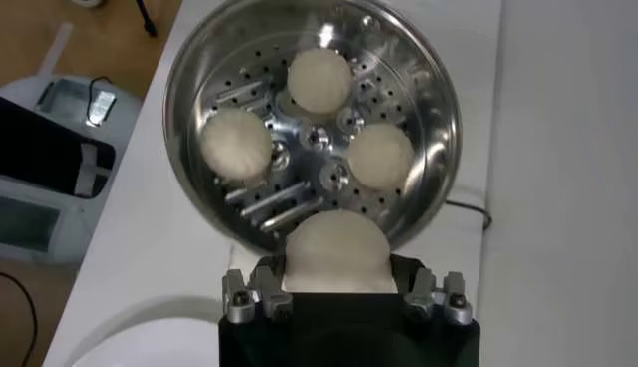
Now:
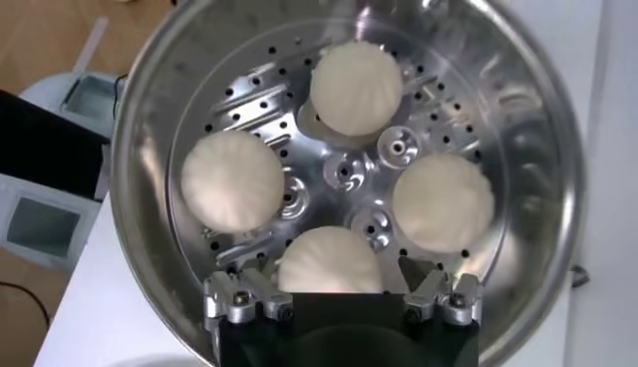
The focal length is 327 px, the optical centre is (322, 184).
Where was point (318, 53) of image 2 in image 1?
[294, 55]
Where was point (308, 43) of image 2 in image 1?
[284, 48]
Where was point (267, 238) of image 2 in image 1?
[262, 184]
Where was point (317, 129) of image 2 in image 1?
[293, 109]
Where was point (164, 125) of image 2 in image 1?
[187, 105]
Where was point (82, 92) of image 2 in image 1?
[55, 94]
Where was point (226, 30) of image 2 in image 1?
[228, 39]
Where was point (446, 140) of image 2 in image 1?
[383, 115]
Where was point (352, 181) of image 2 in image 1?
[320, 142]
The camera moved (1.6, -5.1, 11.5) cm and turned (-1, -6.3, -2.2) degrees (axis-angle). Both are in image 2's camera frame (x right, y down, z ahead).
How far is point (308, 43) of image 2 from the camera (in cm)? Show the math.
Match in image 1: (284, 48)
Lens distortion: small
With the camera's turn undone = (284, 48) rotated by (1, 6.3, 2.2) degrees = (325, 41)
Shift in x = 325 - 308 = 17 px
Pixels from centre = 325 - 322 = 3 px
Depth = (focal length · move right - pixels from centre · move ahead) / shift = (327 · 1.6 - 3 · 11.5) / 17 = (523.2 - 34.5) / 17 = 488.7 / 17 = 28.7 cm
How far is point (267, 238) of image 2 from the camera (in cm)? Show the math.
Match in image 1: (262, 184)
Lens distortion: small
With the camera's turn undone = (262, 184) rotated by (1, 6.3, 2.2) degrees = (299, 177)
Shift in y = 177 - 238 = -61 px
Pixels from centre = 177 - 184 = -7 px
Depth = (focal length · move down - pixels from centre · move ahead) / shift = (327 · (-5.1) - (-7) · 11.5) / (-61) = (-1667.7 - (-80.5)) / (-61) = -1587.2 / (-61) = 26.0 cm
